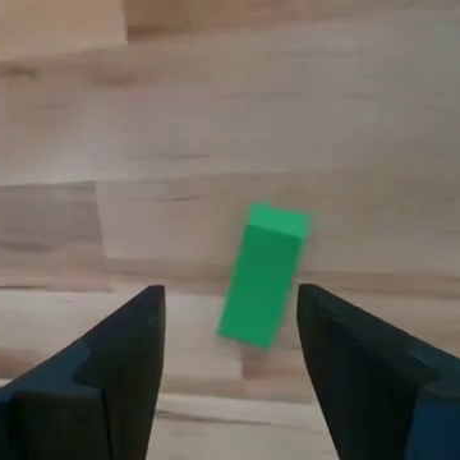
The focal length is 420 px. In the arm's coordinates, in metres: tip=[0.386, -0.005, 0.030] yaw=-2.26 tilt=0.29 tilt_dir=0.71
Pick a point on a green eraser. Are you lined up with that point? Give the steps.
Green eraser: pixel (262, 275)
Going straight down, the gripper lands at: (257, 257)
Offset right in the image ≈ 0.002 m
Offset up in the image ≈ -0.006 m
Image right, in the arm's axes = (cos(yaw), sin(yaw)) = (cos(-2.26), sin(-2.26)) = (-0.636, -0.772)
Image up, in the arm's axes = (-sin(yaw), cos(yaw)) = (0.772, -0.636)
Move = offset right * image right + offset up * image up = 0.002 * (-0.636, -0.772) + (-0.006) * (0.772, -0.636) = (-0.006, 0.002) m
Goal = tip + move = (0.386, -0.005) + (-0.006, 0.002) = (0.380, -0.003) m
Length of the move = sqrt((-0.006)^2 + 0.002^2) = 0.006 m
Lined up (within 0.02 m)? 0.006 < 0.02, so yes
